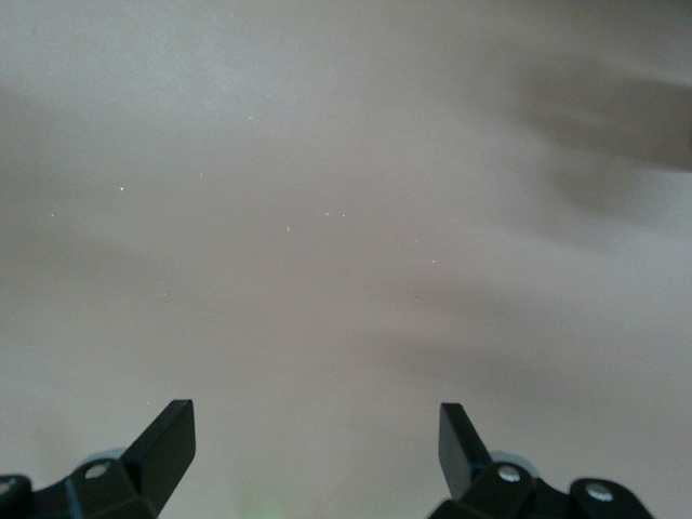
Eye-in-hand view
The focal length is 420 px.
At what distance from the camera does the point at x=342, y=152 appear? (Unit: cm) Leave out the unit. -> 51.7
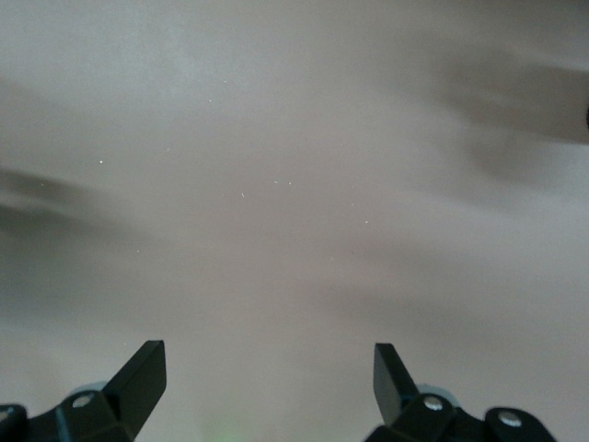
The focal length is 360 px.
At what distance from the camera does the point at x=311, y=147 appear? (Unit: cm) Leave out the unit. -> 52.2
